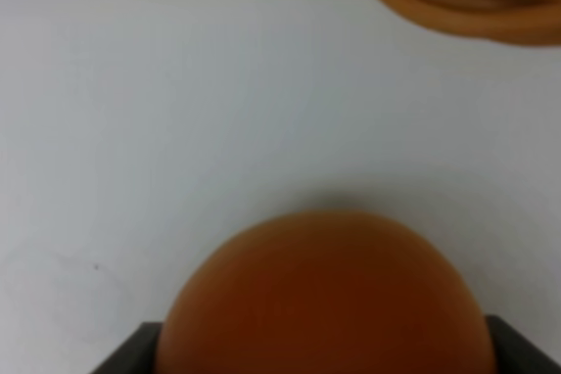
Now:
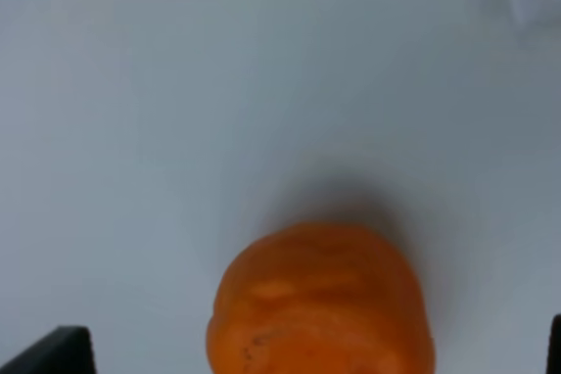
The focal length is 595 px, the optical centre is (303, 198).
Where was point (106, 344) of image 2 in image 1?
out of view
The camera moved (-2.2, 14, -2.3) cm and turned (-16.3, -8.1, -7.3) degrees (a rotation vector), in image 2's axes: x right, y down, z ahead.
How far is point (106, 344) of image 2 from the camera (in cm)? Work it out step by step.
Match in image 1: out of view, so can't triangulate
Depth by eye ≈ 25.2 cm
